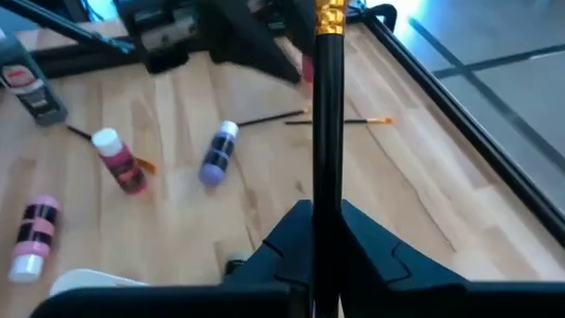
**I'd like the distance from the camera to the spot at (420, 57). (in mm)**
2053 mm

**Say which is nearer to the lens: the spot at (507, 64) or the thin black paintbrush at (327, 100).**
the thin black paintbrush at (327, 100)

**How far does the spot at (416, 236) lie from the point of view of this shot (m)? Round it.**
0.41 m

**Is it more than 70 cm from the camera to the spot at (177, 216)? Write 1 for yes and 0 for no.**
0

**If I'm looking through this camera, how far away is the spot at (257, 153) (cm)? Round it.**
50 cm

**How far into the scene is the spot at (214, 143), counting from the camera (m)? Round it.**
0.48 m

